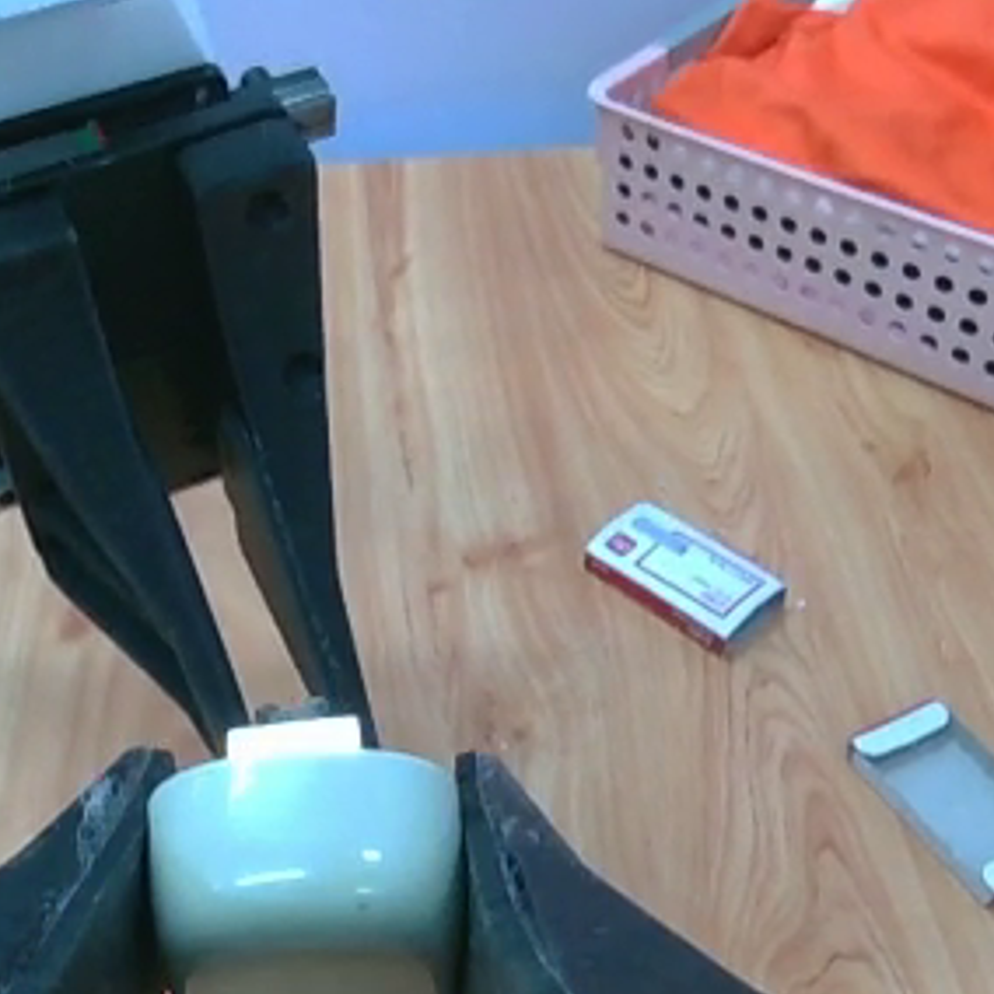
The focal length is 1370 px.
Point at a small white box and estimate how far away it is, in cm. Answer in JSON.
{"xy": [684, 575], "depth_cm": 51.9}
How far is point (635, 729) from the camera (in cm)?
48.8
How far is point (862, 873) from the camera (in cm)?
44.3
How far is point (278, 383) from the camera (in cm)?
24.7
